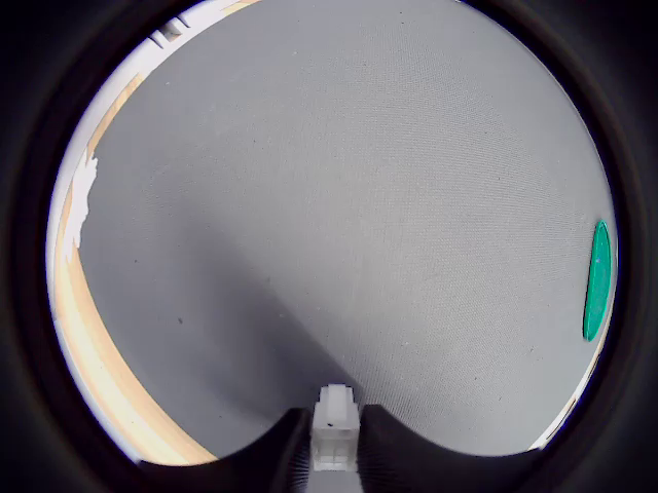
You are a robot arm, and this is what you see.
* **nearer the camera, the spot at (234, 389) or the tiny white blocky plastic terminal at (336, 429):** The tiny white blocky plastic terminal at (336, 429).
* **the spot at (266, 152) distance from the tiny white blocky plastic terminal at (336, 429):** 8 centimeters.
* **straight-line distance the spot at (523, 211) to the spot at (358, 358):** 8 centimeters.
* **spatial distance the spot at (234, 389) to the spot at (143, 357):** 5 centimeters.
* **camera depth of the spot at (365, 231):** 8 centimeters.
